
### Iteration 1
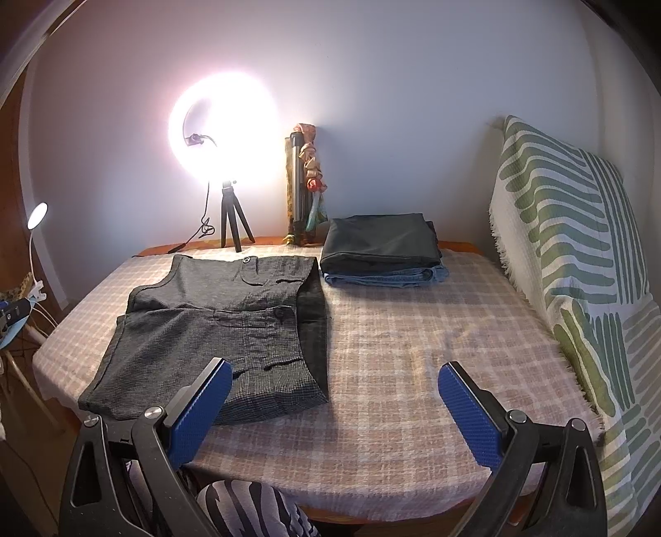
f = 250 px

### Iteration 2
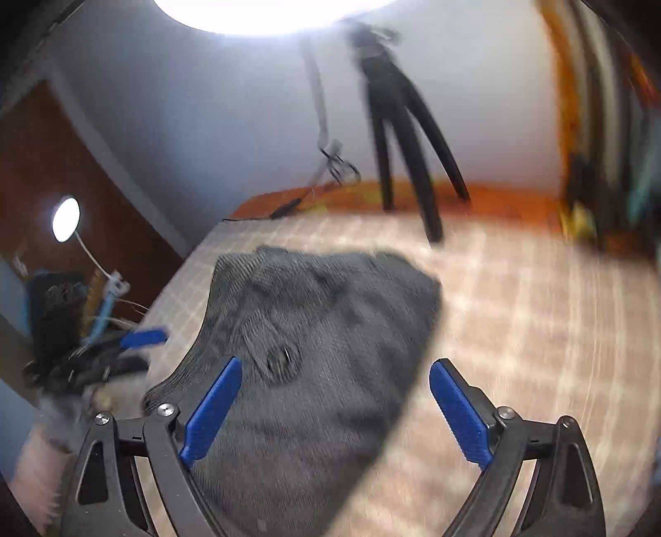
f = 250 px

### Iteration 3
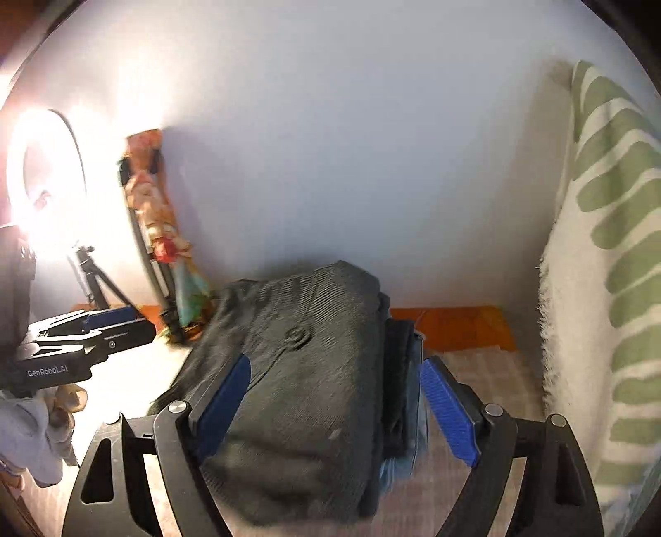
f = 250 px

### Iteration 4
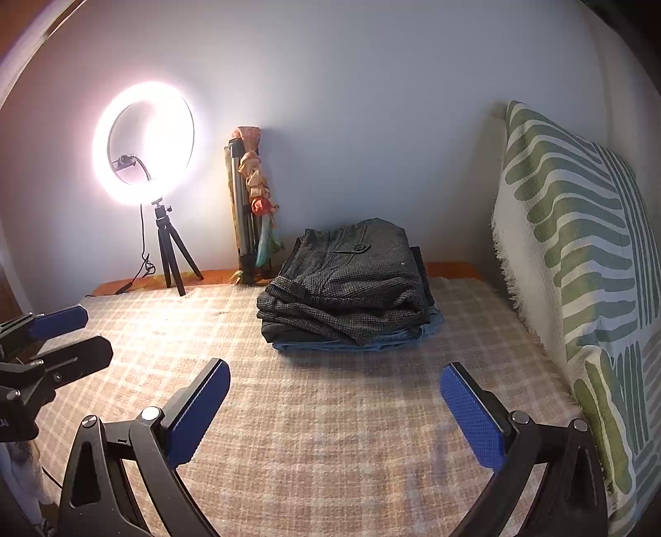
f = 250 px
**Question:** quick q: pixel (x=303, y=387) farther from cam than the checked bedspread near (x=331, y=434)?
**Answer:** yes

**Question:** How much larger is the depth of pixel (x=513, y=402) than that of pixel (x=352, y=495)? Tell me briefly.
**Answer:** Depth difference is 0.061 metres.

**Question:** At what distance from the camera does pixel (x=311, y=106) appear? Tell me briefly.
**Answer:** Estimated at 0.401 metres.

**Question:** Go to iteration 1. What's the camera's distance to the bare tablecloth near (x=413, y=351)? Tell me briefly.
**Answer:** That's 0.350 metres.

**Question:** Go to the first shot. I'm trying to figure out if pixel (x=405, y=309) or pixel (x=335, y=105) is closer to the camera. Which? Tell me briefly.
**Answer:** It's pixel (x=405, y=309).

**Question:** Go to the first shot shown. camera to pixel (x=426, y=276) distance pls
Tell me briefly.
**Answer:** It's 0.485 metres away.

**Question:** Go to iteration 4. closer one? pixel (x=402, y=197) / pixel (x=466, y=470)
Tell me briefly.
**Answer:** The nearer one is pixel (x=466, y=470).

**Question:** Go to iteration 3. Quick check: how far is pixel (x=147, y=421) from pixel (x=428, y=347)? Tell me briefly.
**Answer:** Close to 0.338 metres.

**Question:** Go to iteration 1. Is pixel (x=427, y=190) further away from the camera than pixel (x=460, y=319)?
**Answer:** yes

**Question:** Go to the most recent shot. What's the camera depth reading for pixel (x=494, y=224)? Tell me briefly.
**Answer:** Roughly 0.453 metres.

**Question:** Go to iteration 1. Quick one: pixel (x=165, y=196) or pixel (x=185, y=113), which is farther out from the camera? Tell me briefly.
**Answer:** Pixel (x=165, y=196) is farther.

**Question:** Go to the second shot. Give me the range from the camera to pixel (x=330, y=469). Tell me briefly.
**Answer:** 0.121 metres.

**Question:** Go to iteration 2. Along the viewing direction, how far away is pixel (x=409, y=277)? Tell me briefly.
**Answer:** Pixel (x=409, y=277) sits about 0.168 metres away.

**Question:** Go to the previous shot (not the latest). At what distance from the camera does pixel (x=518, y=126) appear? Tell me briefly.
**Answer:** Approximately 0.185 metres.

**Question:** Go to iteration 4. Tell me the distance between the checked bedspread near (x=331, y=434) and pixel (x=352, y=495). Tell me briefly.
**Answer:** My estimate is 0.079 metres.

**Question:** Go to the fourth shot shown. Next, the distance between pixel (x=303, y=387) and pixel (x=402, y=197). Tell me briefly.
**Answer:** Straight line: 0.412 metres.

